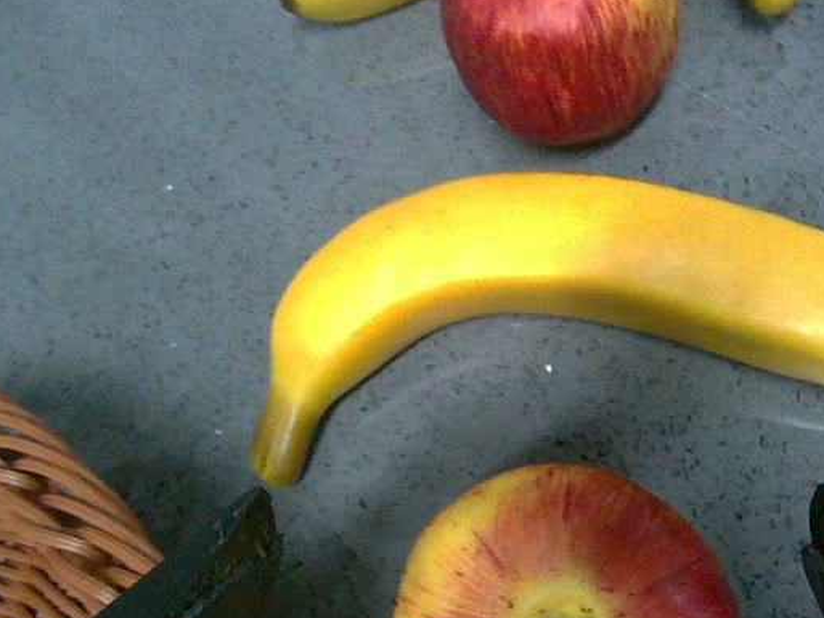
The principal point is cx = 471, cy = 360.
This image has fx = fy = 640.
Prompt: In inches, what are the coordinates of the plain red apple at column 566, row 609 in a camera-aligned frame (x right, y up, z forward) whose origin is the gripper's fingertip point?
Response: (0.3, -0.8, 0.3)

